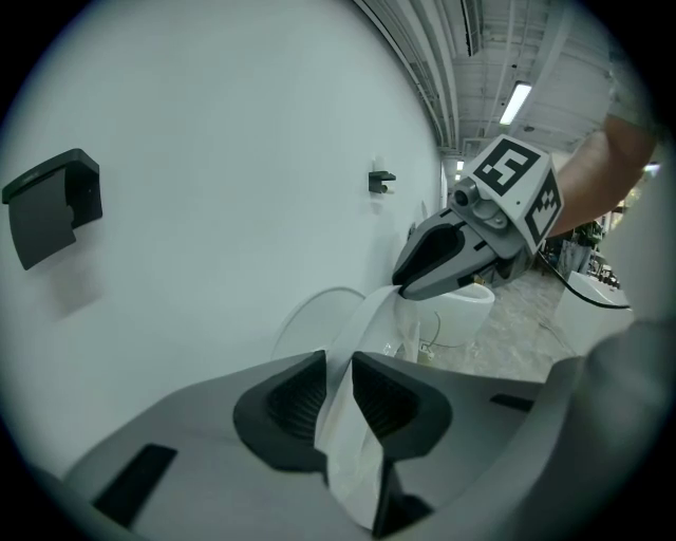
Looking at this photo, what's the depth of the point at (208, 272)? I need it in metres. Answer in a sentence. The point at (208, 272) lies at roughly 0.335 m from the camera.
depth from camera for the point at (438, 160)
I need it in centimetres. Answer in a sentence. In this image, the depth of the point at (438, 160) is roughly 341.5 cm.
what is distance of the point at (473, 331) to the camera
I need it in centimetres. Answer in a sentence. The camera sees the point at (473, 331) at a depth of 91.2 cm.
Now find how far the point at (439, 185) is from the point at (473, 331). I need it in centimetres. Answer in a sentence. The direct distance between the point at (473, 331) and the point at (439, 185) works out to 455.5 cm.
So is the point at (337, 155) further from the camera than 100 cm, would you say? no
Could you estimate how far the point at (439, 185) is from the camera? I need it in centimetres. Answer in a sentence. The camera sees the point at (439, 185) at a depth of 380.2 cm.
